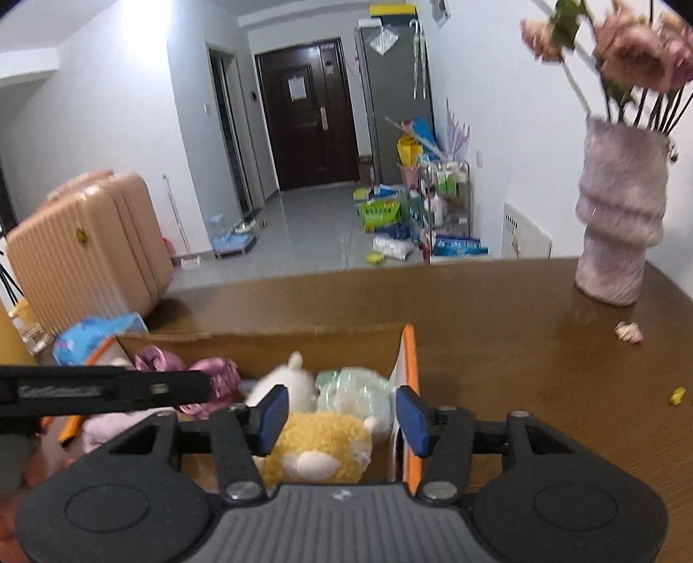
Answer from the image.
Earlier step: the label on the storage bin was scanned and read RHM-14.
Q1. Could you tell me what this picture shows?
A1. A black gripper is in front of an open box of soft toys on a brown table, with a room and a dark door in the background.

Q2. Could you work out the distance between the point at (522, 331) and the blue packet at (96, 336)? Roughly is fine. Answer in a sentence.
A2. The straight-line distance between the point at (522, 331) and the blue packet at (96, 336) is 510 mm.

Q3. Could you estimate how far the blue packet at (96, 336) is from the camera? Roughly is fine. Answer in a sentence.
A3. The camera is separated from the blue packet at (96, 336) by 330 mm.

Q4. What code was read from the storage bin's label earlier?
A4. RHM-14

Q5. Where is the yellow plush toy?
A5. The yellow plush toy is in the open box on the table.

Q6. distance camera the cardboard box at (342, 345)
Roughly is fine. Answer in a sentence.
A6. The camera depth at the cardboard box at (342, 345) is 271 mm.

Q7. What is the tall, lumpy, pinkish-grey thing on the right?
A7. A vase

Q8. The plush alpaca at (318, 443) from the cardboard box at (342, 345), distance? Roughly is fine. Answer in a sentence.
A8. A straight line from the plush alpaca at (318, 443) to the cardboard box at (342, 345) would be 103 mm long.

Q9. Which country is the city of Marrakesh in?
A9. Marrakesh is in Morocco.

